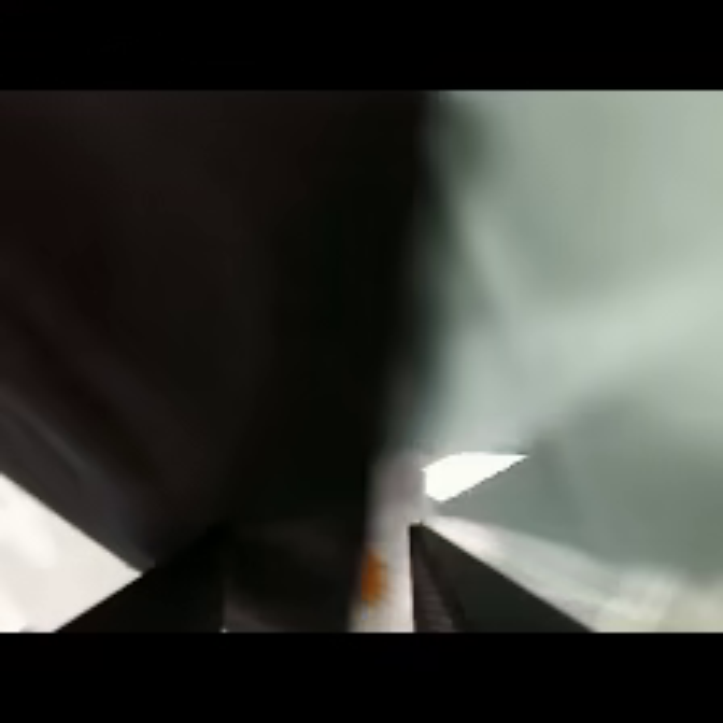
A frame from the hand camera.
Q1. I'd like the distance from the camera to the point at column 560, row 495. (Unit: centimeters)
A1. 14.3 cm

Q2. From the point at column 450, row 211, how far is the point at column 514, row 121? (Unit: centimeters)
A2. 1.9 cm

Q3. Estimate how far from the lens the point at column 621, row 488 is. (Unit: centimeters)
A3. 13.2 cm

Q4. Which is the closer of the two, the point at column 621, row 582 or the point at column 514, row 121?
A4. the point at column 514, row 121

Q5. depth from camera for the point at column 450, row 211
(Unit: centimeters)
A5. 12.3 cm

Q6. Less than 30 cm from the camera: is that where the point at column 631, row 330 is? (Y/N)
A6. Y

